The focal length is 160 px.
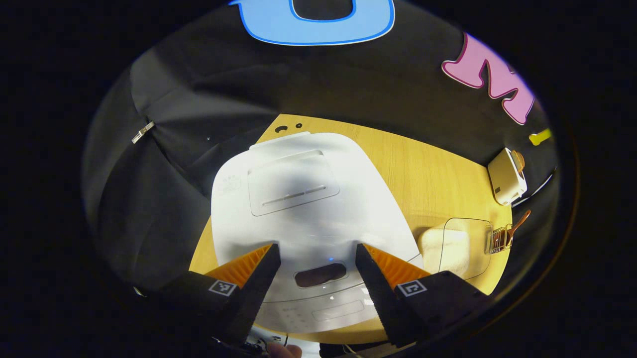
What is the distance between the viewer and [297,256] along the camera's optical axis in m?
0.157

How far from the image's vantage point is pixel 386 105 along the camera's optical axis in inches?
13.22

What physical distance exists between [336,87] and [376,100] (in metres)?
0.106

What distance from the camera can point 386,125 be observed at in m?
0.421

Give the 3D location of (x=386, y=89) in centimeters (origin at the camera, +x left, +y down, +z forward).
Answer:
(-15.8, -24.6, 27.9)

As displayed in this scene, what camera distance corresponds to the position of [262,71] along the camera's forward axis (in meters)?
0.279

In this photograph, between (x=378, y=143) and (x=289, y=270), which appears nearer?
(x=289, y=270)

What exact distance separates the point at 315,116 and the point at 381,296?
0.497m

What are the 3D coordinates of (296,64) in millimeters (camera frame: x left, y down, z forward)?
(46, -297, 255)

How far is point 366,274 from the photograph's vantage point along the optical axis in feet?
0.388

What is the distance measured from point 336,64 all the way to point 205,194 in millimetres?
783

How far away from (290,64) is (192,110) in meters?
0.417

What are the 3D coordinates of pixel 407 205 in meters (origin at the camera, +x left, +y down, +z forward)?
(-0.244, 0.066, 0.381)

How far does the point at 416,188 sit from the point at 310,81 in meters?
0.435

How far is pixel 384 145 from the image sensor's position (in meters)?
0.478

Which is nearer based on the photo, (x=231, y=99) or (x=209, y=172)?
(x=231, y=99)

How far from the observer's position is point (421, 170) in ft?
1.416

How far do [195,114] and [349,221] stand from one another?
63.9 cm

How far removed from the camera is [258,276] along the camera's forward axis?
9.8cm

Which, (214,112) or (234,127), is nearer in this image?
(214,112)

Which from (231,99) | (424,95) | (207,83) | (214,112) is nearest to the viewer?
(424,95)

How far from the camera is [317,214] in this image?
186 millimetres

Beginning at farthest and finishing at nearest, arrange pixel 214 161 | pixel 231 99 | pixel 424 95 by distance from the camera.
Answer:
pixel 214 161 → pixel 231 99 → pixel 424 95
